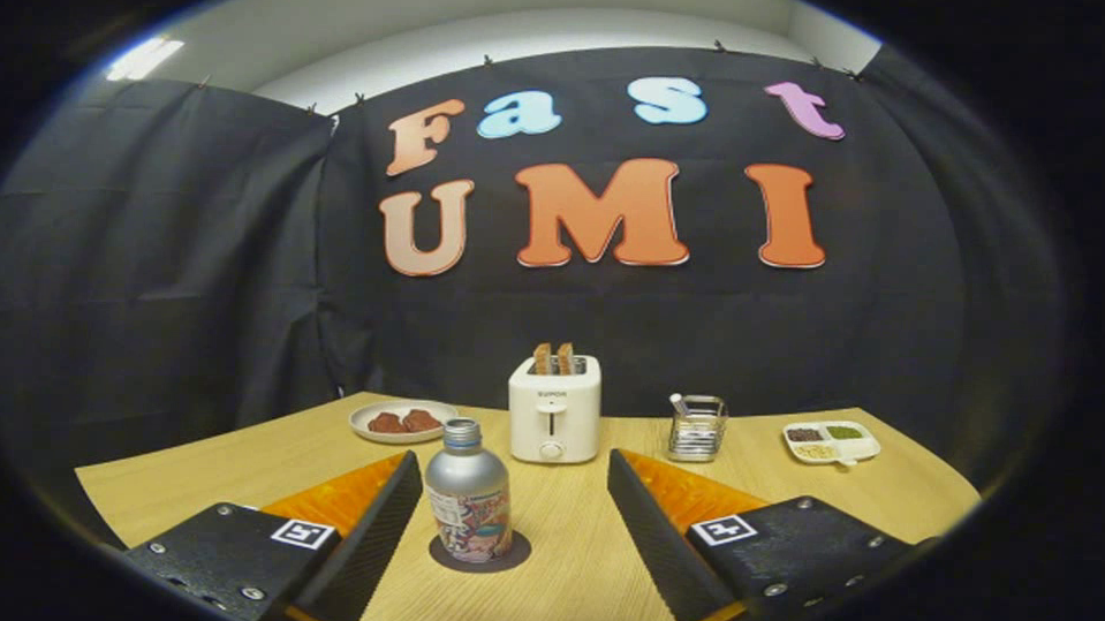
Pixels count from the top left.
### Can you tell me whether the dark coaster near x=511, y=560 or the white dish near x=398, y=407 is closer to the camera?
the dark coaster

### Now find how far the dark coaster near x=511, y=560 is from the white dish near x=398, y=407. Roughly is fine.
54 cm

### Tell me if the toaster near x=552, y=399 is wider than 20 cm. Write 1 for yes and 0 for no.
0

